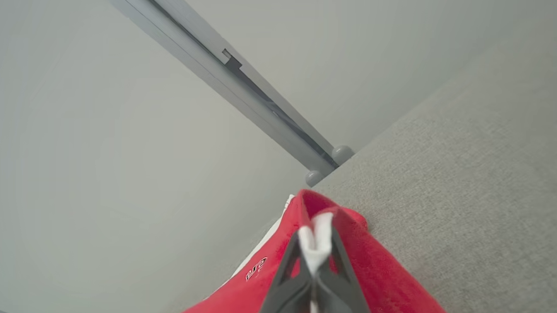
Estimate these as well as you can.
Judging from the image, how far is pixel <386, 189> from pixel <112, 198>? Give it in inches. My estimate is 24.8 inches.
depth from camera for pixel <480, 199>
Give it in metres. 0.163 metres or so.
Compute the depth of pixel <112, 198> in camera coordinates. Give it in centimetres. About 69.0 centimetres from the camera.
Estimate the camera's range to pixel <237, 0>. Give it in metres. Looks like 0.498 metres.
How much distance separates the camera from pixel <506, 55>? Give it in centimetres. Depth: 23.8 centimetres.
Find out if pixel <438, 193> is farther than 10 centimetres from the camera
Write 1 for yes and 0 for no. 1
